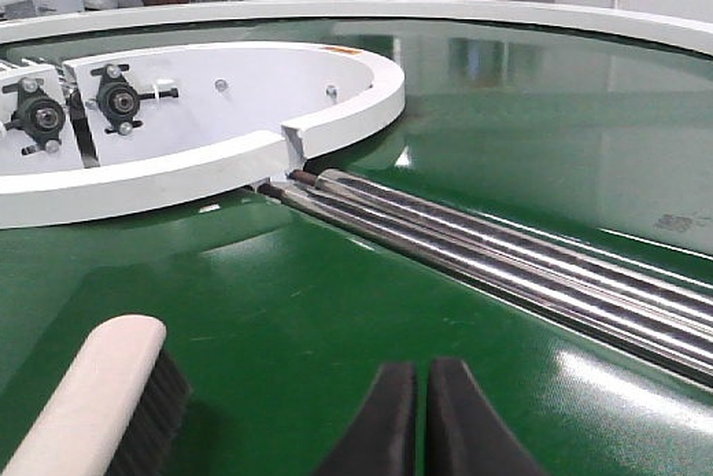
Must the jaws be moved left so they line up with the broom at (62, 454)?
yes

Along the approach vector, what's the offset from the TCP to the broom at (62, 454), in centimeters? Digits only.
10.8

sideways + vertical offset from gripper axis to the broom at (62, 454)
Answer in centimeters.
left: 13.1 / down: 9.2

